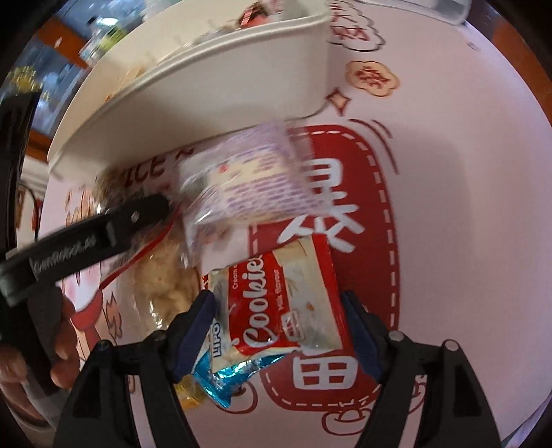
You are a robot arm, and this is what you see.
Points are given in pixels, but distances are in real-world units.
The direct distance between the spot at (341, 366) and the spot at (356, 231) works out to 9.0 cm.
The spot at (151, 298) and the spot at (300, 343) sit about 10.3 cm from each other.
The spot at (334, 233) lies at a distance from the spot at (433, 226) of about 7.1 cm.
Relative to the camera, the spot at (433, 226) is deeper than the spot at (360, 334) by 3.4 cm.
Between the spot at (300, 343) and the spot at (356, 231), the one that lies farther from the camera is the spot at (356, 231).
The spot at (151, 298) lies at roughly 12.3 cm from the camera.
